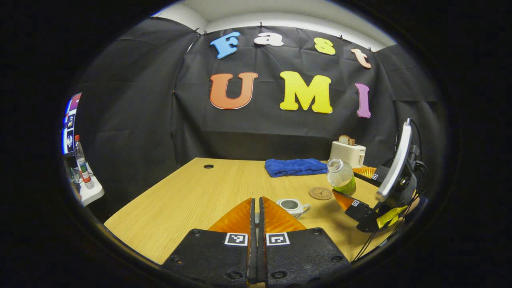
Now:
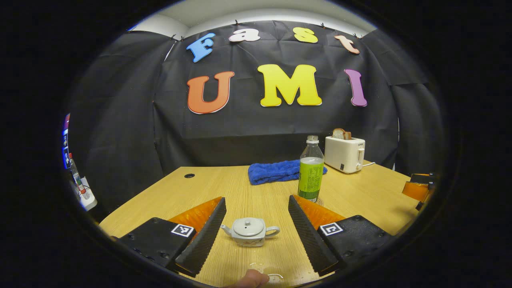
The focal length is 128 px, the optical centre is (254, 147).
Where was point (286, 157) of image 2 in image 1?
[297, 156]
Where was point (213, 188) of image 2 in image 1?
[236, 179]
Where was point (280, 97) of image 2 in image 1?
[297, 102]
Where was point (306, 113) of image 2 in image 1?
[318, 119]
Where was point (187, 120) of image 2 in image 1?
[207, 113]
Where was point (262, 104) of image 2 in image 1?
[281, 107]
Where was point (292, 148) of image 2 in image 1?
[302, 148]
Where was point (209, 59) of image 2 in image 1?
[233, 57]
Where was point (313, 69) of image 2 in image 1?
[329, 80]
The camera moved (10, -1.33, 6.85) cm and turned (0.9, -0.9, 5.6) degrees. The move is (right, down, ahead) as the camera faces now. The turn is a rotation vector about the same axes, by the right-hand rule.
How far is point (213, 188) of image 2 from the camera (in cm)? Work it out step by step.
Match in image 1: (236, 179)
Lens distortion: too large to triangulate
Estimated depth ≈ 43.0 cm
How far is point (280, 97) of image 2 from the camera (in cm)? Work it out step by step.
Match in image 1: (297, 102)
Lens distortion: too large to triangulate
Estimated depth ≈ 61.6 cm
